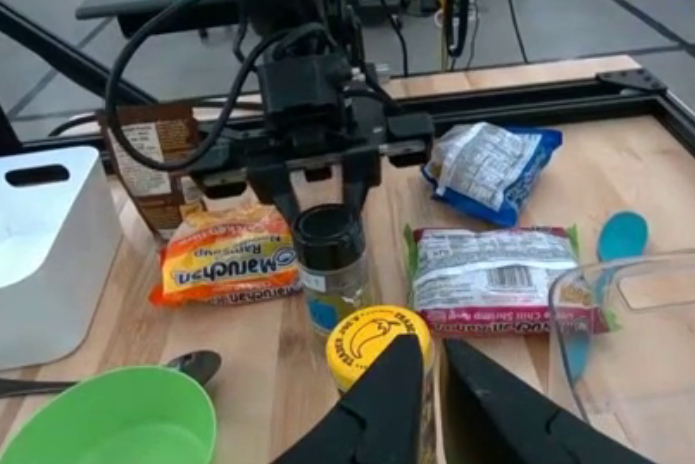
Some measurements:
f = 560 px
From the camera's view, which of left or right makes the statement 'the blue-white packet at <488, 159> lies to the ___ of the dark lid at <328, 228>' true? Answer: right
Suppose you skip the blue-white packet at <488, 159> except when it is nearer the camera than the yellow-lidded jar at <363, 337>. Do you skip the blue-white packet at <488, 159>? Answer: yes
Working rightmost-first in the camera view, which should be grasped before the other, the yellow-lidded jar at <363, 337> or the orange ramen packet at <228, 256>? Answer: the yellow-lidded jar
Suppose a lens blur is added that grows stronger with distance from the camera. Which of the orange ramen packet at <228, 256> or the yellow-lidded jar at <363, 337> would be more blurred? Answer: the orange ramen packet
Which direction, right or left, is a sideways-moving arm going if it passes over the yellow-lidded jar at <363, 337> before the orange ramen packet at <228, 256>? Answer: left
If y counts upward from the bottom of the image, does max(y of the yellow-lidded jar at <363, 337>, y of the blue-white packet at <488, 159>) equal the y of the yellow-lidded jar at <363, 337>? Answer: no
